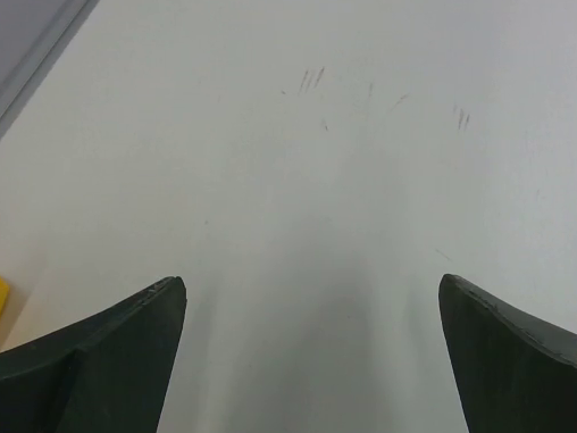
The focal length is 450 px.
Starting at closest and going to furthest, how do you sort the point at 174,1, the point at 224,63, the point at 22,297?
the point at 22,297
the point at 224,63
the point at 174,1

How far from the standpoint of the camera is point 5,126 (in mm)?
270

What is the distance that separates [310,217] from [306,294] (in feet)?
0.136

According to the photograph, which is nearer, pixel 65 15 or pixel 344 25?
pixel 344 25

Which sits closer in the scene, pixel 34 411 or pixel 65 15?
pixel 34 411

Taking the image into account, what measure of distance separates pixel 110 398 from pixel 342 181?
0.543ft

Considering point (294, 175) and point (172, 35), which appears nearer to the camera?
point (294, 175)

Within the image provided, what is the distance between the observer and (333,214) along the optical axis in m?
0.226

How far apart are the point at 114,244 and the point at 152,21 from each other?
174mm

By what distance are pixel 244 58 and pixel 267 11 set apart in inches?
1.92

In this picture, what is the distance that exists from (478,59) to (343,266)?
170mm

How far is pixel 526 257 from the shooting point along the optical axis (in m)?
0.209

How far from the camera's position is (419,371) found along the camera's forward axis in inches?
7.27

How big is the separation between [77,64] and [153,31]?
0.054m

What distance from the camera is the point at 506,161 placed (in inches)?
9.36

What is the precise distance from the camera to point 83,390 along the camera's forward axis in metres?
0.086

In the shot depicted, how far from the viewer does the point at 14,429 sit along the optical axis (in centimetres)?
6.7

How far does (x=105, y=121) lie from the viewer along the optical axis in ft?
0.874

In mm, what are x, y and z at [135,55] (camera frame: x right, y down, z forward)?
(-99, -105, 295)

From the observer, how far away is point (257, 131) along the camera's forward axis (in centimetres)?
25.7

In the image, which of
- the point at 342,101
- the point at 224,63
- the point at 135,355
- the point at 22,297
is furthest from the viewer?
the point at 224,63

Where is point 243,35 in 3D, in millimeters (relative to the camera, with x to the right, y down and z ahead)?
(-30, -120, 300)

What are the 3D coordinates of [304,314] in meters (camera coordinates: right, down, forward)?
(0.008, 0.044, 0.200)
